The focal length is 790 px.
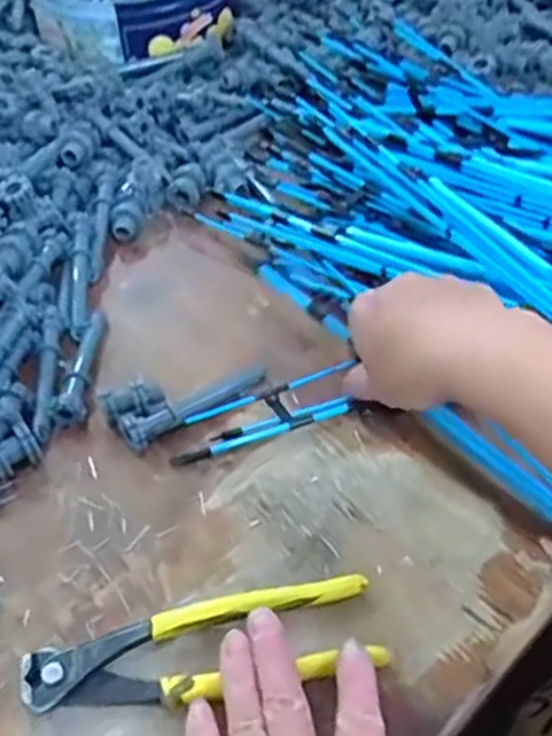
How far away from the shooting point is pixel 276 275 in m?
0.539

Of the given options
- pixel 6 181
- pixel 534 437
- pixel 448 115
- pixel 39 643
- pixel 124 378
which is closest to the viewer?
pixel 534 437

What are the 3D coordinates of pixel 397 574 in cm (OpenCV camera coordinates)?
(6.1, 10.4, 39.4)

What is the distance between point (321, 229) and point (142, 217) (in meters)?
0.134

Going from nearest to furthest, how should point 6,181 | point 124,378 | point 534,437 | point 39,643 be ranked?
point 534,437
point 39,643
point 124,378
point 6,181

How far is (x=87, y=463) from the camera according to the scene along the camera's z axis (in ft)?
1.459

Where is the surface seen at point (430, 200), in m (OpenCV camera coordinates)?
(0.095, -0.102, 0.503)

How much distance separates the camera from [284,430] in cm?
45.5

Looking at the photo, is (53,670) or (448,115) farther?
(448,115)

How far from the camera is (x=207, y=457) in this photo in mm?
448

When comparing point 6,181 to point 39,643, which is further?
point 6,181

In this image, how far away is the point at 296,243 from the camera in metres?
0.547

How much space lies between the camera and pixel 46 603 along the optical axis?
38.4cm

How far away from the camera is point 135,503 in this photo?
42.5cm

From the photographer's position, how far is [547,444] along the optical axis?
32.7cm

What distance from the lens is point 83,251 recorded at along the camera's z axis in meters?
0.544

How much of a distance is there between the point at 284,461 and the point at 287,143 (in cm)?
33.3

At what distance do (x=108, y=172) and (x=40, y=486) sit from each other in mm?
264

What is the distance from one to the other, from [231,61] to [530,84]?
25.2 centimetres

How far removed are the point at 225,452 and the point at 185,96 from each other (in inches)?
13.87

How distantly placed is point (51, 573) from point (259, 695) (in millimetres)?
133

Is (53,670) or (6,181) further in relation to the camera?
(6,181)

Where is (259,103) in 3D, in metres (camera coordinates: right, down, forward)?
(-0.014, -0.218, 0.685)
